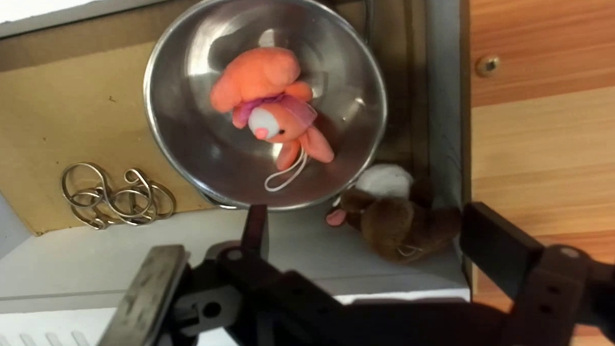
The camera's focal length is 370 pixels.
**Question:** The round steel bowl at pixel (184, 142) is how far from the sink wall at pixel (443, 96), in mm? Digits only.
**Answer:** 145

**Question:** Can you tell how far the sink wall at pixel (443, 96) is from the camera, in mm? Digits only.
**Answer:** 179

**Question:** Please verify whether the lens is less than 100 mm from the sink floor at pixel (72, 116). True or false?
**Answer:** false

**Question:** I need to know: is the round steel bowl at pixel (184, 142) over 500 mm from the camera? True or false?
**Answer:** false

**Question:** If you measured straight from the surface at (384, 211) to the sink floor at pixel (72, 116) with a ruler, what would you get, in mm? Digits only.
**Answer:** 226

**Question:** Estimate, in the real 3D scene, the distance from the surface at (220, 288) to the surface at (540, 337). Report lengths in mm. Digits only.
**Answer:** 76

